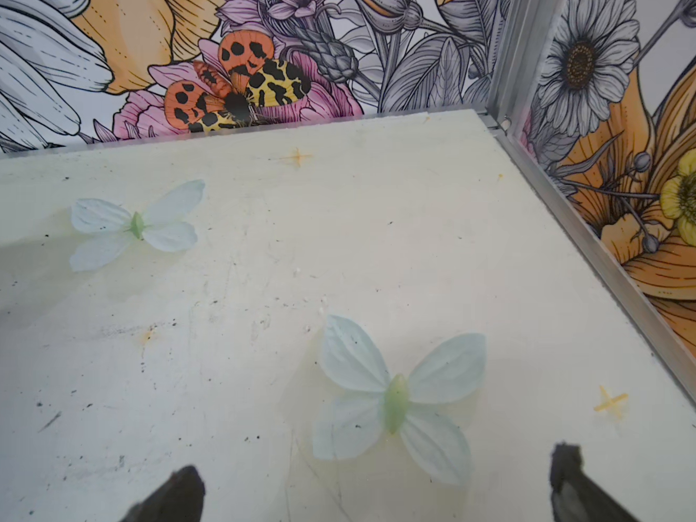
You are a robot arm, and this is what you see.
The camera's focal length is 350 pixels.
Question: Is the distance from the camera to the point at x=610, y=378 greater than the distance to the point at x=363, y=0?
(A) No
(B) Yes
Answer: (A) No

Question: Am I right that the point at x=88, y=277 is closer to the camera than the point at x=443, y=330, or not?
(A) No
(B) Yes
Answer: (A) No

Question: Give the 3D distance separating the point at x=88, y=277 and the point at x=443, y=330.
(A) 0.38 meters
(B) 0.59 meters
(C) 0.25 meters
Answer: (C) 0.25 meters

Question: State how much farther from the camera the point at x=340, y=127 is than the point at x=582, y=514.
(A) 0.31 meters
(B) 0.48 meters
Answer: (A) 0.31 meters

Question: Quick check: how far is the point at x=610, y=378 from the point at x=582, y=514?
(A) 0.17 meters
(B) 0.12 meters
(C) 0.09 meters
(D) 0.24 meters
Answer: (A) 0.17 meters

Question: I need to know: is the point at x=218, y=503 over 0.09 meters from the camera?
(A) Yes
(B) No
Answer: (A) Yes

